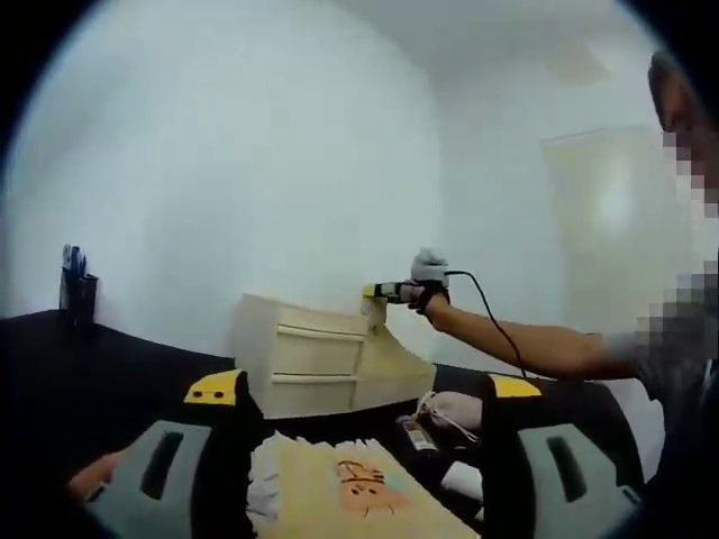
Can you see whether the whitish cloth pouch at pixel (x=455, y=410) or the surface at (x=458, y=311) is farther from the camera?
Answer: The surface at (x=458, y=311) is further away.
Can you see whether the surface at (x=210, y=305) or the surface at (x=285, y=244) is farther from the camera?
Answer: The surface at (x=285, y=244) is further away.
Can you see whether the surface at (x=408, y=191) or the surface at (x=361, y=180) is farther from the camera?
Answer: The surface at (x=408, y=191) is further away.
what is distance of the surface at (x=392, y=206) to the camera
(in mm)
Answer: Roughly 807 millimeters from the viewpoint.
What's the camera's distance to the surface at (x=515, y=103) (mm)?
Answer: 784 millimeters or so.
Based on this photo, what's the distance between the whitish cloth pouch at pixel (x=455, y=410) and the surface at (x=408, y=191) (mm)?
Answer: That's roughly 784 millimeters.
